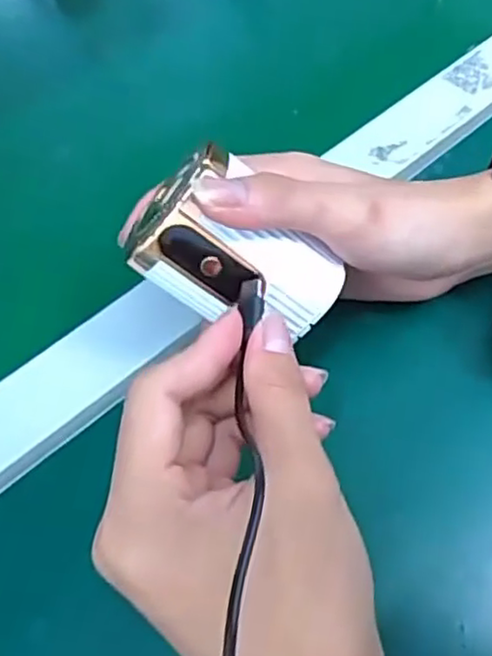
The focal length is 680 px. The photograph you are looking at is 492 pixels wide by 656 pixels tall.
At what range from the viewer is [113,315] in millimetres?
336

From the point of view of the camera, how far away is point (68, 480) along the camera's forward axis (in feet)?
1.037

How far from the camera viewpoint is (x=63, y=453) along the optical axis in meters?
0.317

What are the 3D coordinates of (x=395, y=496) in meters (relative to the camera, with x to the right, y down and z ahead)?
(0.065, 0.072, 0.297)

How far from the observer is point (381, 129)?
369 millimetres

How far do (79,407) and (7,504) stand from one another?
0.048 metres

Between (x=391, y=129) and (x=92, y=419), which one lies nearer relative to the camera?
(x=92, y=419)

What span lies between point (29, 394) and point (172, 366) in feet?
0.433

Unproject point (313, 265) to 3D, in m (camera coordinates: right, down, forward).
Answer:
(0.026, -0.024, 0.259)

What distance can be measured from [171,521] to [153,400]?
0.035m

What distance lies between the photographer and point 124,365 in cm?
32.6

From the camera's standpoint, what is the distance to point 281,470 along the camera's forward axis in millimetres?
209

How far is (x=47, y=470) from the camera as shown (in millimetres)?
314

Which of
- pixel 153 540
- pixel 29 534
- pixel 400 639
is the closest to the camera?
pixel 153 540

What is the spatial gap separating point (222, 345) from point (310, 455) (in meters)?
0.046

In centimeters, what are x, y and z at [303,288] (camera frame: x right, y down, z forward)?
(2.3, -1.5, 26.0)

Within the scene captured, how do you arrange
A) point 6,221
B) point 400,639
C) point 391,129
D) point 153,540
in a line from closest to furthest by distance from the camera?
point 153,540 → point 400,639 → point 391,129 → point 6,221

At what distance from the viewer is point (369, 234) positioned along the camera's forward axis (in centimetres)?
24.8

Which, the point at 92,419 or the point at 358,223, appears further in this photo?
the point at 92,419

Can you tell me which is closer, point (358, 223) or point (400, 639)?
point (358, 223)

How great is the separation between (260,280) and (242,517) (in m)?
0.086

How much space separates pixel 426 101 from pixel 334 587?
28.0 cm

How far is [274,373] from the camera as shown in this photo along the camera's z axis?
224 mm
